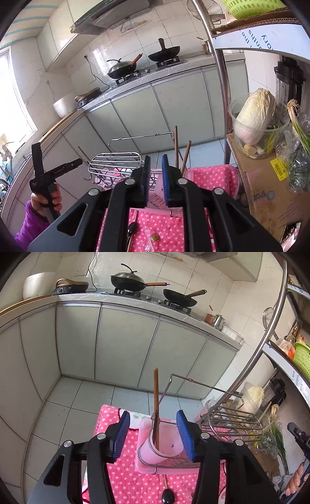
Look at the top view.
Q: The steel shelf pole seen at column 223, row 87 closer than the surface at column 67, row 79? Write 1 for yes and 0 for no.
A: 1
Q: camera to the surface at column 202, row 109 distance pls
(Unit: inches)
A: 35.7 in
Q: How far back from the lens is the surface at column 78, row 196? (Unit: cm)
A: 76.0 cm
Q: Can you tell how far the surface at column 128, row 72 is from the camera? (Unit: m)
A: 1.060 m
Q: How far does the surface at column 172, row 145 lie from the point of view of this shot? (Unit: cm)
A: 117.4 cm
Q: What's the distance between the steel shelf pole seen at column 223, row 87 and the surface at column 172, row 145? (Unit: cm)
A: 87.4 cm
